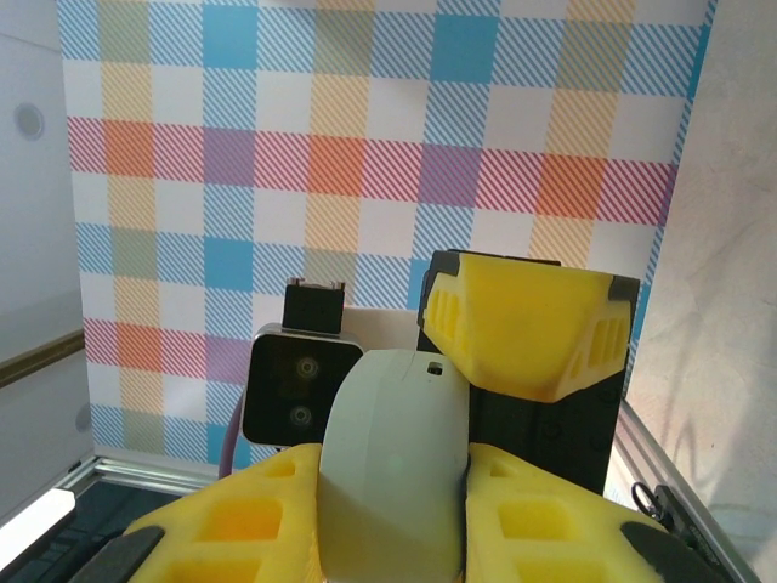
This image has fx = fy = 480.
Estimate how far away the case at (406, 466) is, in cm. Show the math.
Actual span ≈ 2.4 cm
Endpoints: (321, 463), (464, 469)
Span in the image = √((464 - 321)² + (469 - 463)²) = 143 px
Depth = focal length · actual span / span in the image = 480 · 2.4 / 143 = 8.1 cm
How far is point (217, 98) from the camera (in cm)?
73.6
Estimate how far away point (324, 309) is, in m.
0.179
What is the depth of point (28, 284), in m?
0.885
